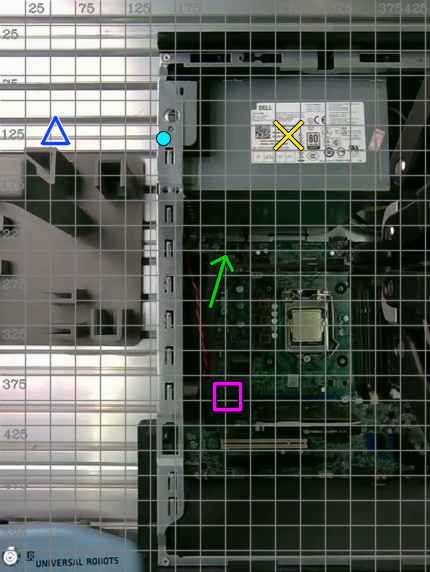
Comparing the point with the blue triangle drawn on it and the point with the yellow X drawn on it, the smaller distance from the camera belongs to the point with the yellow X drawn on it.
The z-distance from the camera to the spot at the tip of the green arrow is 0.388 m.
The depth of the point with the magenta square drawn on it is 0.376 m.
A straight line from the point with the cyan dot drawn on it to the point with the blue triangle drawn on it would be 0.240 m long.
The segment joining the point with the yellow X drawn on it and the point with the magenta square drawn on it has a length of 0.251 m.
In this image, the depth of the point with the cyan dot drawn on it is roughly 0.238 m.
